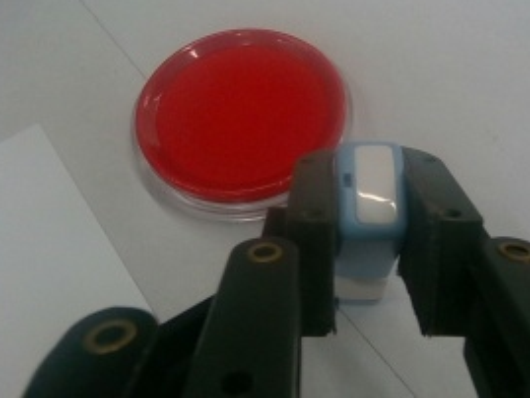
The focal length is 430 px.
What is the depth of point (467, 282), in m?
0.075
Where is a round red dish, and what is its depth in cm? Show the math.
Location: (241, 107)
Edges: (165, 181), (311, 46)
Size in the image = sqrt((311 - 165)**2 + (181 - 46)**2) = 199 px
Physical size ~ 7.5 cm
Depth = focal length * physical size / size in the image = 430 * 7.5 / 199 = 16.2 cm
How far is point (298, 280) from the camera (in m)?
0.065
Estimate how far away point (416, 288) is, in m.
0.081
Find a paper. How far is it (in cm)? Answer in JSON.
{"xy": [18, 268], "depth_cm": 14.0}
